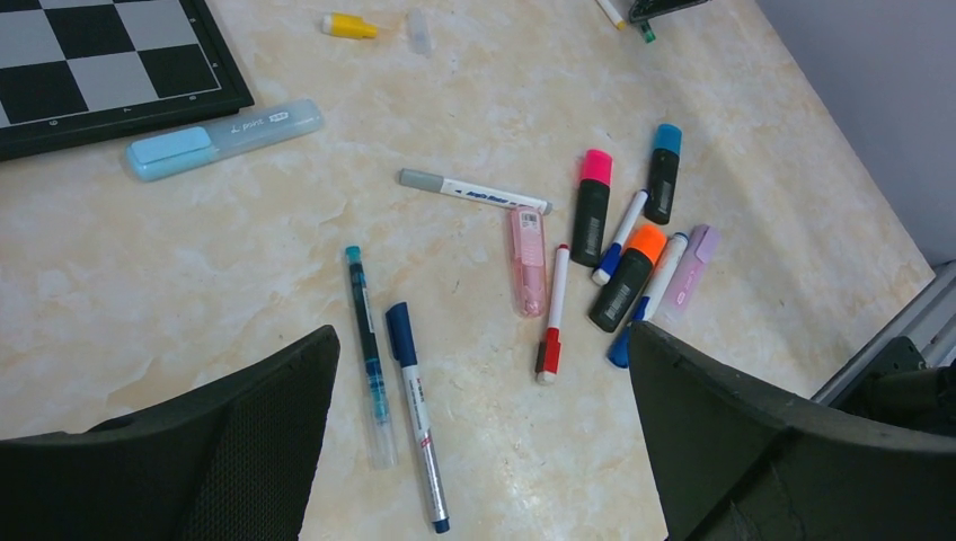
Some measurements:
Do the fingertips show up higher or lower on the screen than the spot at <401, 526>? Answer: higher
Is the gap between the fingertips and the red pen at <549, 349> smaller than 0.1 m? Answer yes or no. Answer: no
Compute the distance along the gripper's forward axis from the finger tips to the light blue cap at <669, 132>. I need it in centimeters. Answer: 32.4
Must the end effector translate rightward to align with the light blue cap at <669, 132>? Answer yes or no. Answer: yes
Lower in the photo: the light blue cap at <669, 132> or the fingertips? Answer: the fingertips
